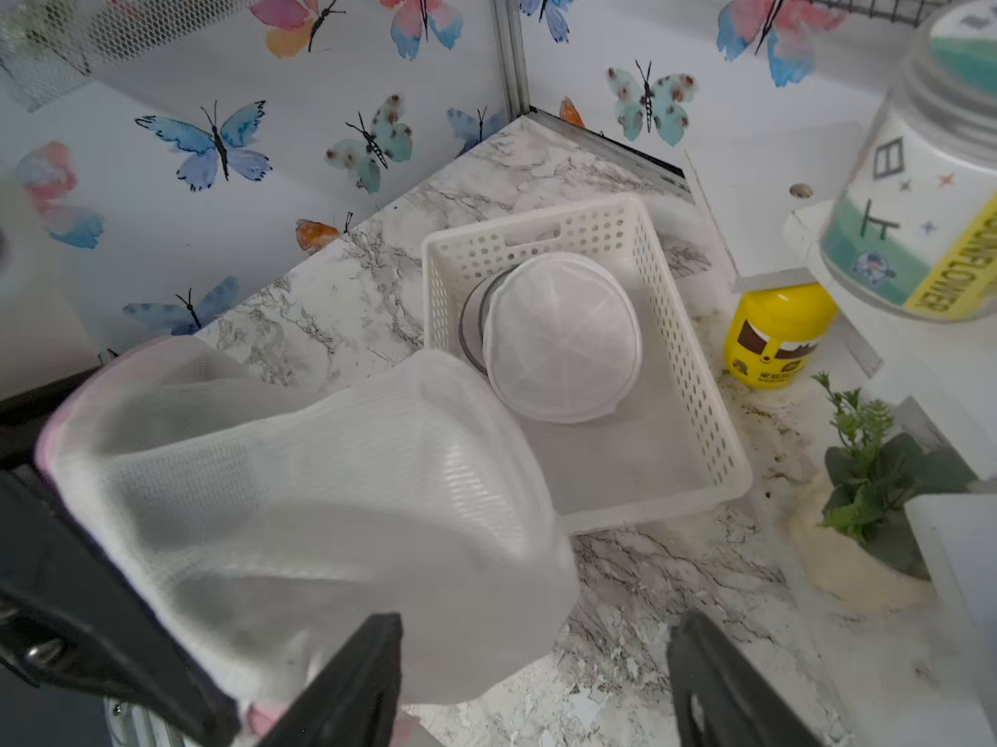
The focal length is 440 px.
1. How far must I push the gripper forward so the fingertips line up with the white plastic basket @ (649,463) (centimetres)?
28.5 centimetres
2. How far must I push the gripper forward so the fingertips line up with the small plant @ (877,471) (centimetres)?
16.7 centimetres
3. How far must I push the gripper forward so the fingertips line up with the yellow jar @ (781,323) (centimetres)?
27.7 centimetres
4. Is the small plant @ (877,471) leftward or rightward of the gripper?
Right
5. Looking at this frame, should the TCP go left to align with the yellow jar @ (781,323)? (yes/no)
No
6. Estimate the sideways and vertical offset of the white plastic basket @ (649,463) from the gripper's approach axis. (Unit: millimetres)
Right 116 millimetres / down 157 millimetres
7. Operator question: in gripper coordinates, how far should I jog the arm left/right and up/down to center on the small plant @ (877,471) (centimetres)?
Right 22.1 centimetres / down 7.9 centimetres
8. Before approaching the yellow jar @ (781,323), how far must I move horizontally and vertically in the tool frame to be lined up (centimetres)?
Right 20.2 centimetres / down 2.5 centimetres
